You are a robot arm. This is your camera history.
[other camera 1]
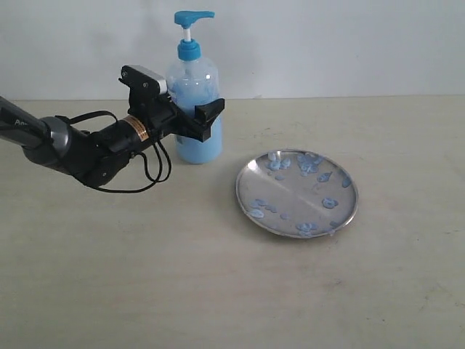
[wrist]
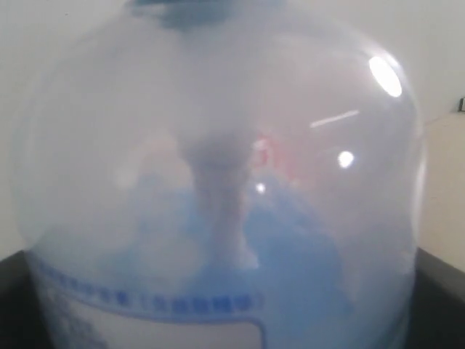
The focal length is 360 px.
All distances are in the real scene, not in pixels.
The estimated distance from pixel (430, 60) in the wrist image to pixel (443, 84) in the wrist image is 0.07 metres.
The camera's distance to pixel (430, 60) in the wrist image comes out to 0.56 metres.
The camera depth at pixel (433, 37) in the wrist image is 0.55 metres.
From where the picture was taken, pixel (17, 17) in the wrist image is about 0.21 metres away.
